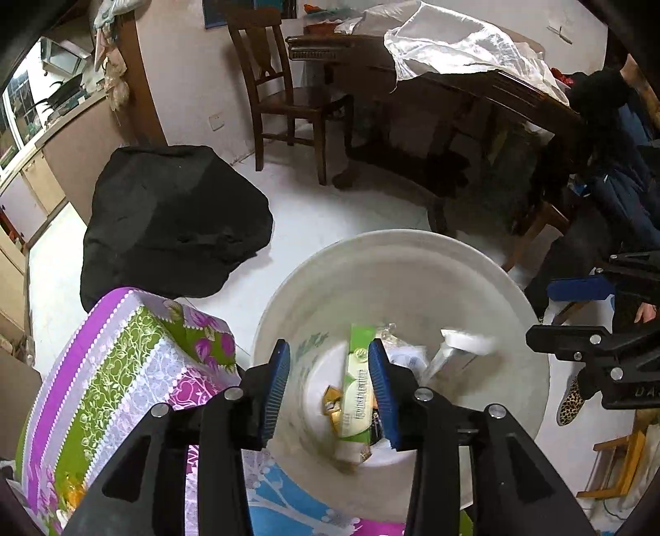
For this image, determine the depth of the spot at pixel <249, 79>.
a. 379.4 cm
b. 84.6 cm
c. 179.2 cm
d. 40.0 cm
Answer: b. 84.6 cm
For this image, determine the depth of the spot at pixel <524, 254>.
a. 95.1 cm
b. 179.0 cm
Answer: a. 95.1 cm
For this image, determine the depth of the spot at pixel <437, 429>.
a. 3.0 cm
b. 12.9 cm
c. 6.2 cm
d. 1.4 cm
Answer: c. 6.2 cm
For this image, determine the depth of the spot at pixel <367, 137>.
a. 366.0 cm
b. 116.9 cm
c. 66.1 cm
d. 206.9 cm
Answer: b. 116.9 cm
For this image, determine the depth of the spot at pixel <158, 199>.
a. 40.0 cm
b. 22.3 cm
c. 71.5 cm
Answer: c. 71.5 cm
For this image, determine the depth of the spot at pixel <216, 424>.
a. 10.5 cm
b. 6.2 cm
Answer: b. 6.2 cm
please estimate depth for the spot at pixel <266, 169>
a. 130.0 cm
b. 71.7 cm
Answer: a. 130.0 cm
Tell me how far it is between the spot at pixel <249, 79> and the spot at pixel <524, 254>.
a. 81.5 cm
b. 153.5 cm
Answer: b. 153.5 cm
